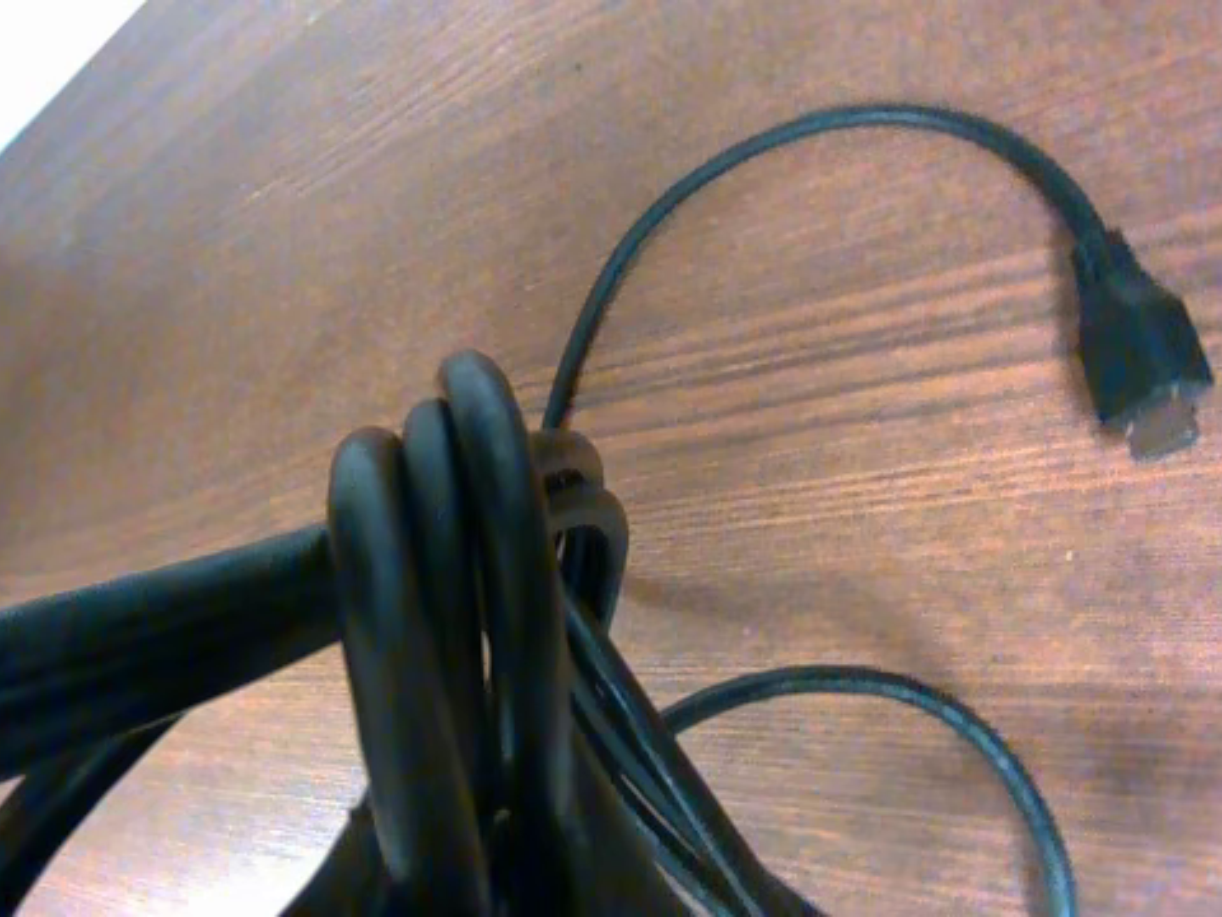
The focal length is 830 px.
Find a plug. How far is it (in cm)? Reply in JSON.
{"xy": [1144, 360], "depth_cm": 17.2}
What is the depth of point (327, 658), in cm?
33.7
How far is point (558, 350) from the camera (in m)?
0.287
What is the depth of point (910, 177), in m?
0.218
